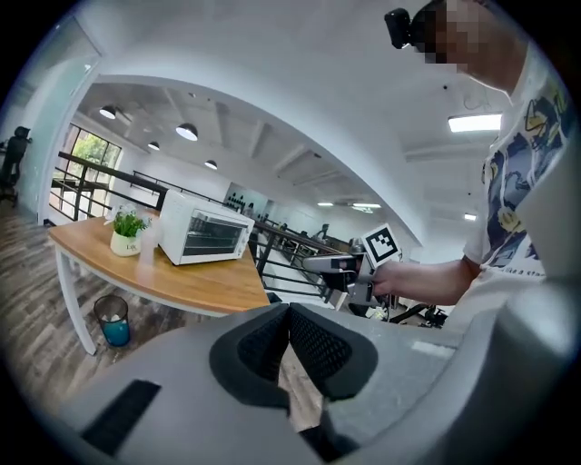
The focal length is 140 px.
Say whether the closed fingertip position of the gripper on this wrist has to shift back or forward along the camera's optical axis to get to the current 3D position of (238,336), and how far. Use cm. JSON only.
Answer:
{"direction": "back", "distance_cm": 5.3}

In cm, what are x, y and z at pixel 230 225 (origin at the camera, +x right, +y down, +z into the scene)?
(-31.0, -3.1, 66.5)

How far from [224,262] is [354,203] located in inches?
208.67

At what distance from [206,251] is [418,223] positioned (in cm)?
462.2

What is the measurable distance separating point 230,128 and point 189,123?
210.2cm

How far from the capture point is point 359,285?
0.237 m

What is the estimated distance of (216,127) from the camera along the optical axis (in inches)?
146.81

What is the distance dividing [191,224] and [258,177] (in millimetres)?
6015

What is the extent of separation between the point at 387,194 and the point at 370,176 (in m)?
0.602

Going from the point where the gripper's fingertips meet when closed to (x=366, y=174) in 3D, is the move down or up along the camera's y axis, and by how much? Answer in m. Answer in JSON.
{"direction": "up", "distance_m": 0.947}

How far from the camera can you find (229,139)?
4.301m

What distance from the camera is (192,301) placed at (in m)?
0.364

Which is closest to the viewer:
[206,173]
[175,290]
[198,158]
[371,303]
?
[371,303]

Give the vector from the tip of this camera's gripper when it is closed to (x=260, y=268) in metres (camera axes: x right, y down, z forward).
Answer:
(-0.384, 0.407, 1.558)

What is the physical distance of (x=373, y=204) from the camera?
14.855 feet

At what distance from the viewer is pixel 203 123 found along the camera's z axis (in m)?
3.453

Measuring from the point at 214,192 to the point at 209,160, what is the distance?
1.439 m

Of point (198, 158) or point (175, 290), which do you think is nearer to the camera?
point (175, 290)

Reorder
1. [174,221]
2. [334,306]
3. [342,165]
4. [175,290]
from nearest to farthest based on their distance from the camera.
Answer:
[175,290]
[174,221]
[342,165]
[334,306]

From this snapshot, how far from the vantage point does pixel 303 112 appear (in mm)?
1346

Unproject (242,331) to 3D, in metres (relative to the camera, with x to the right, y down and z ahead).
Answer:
(-0.026, 0.054, 0.061)

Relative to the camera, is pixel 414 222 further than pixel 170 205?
Yes

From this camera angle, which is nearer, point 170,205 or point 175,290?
point 175,290

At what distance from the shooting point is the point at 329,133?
152.3 centimetres

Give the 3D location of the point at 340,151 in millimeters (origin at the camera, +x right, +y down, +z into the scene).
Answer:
(676, -1095, 1641)

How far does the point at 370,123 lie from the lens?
5.661 feet

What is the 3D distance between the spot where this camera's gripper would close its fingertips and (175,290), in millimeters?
494
